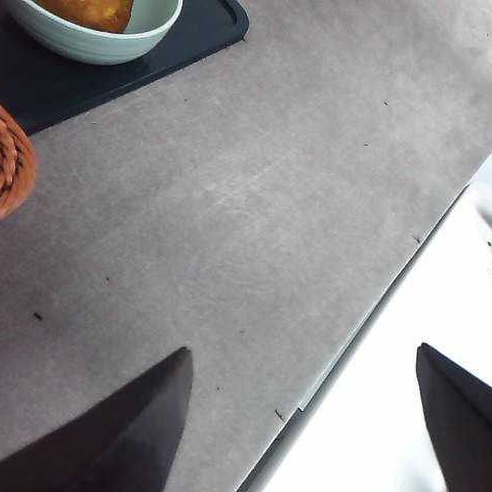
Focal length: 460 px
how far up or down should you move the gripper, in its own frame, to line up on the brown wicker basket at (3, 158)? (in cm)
up by 3 cm
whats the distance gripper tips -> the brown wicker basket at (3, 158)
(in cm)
approx. 20 cm
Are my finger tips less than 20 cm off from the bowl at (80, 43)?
no
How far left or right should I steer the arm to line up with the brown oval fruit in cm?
left by 13 cm
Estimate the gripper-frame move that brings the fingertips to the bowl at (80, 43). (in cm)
left by 14 cm, up by 9 cm and forward by 22 cm
